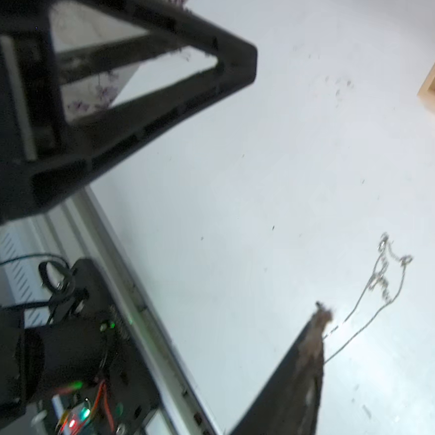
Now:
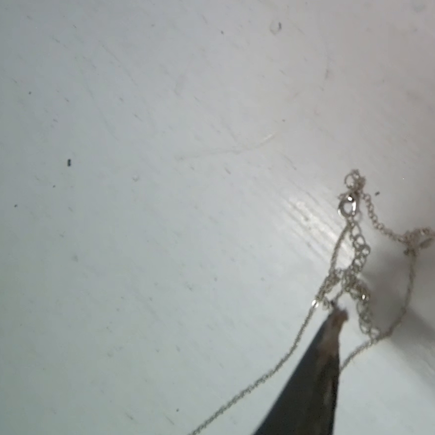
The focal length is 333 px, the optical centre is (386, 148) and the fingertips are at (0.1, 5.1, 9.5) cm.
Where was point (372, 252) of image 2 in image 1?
[389, 265]
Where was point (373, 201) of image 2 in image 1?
[391, 244]
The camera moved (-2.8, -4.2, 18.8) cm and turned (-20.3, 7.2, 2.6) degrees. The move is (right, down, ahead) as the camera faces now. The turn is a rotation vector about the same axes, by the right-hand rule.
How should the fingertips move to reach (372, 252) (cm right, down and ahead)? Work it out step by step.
In image 1: (389, 265)
Lens distortion: small, but non-square pixels can throw off triangulation
Depth by eye ≈ 10.8 cm
Right of the camera ≈ -0.5 cm
Down from the camera ≈ 3.1 cm
Offset = (right, down, depth) − fingertips = (-0.5, 3.1, 10.8) − (0.1, 5.1, 9.5) = (-0.6, -2.0, 1.3) cm
Is that point where the fingertips would close? no
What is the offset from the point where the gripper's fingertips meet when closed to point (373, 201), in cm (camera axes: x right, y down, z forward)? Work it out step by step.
In image 1: (391, 244)
Lens distortion: small, but non-square pixels can throw off triangulation
Depth by eye ≈ 10.6 cm
Right of the camera = (x − centre x) × depth / focal length = (373 − 386) × 10.6 / 333 = -0.4 cm
Down from the camera = (y − centre y) × depth / focal length = (201 − 148) × 10.6 / 333 = 1.7 cm
Offset = (right, down, depth) − fingertips = (-0.4, 1.7, 10.6) − (0.1, 5.1, 9.5) = (-0.5, -3.4, 1.1) cm
Is that point where the fingertips would close? no
